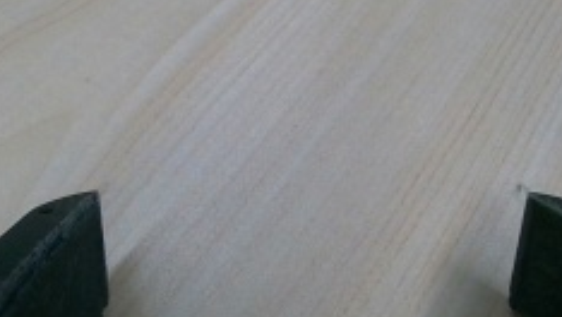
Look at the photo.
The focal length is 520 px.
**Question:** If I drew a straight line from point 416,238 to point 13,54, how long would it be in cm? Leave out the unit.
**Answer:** 10.8

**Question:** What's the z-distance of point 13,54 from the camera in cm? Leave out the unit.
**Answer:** 13.2

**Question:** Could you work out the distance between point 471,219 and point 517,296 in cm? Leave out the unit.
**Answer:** 1.8

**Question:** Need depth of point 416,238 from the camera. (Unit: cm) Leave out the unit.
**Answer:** 10.9

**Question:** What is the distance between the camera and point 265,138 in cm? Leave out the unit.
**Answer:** 12.1

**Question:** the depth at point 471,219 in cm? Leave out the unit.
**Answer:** 11.2

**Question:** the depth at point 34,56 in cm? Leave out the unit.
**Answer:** 13.2

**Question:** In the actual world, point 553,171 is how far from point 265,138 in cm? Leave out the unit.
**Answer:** 6.5

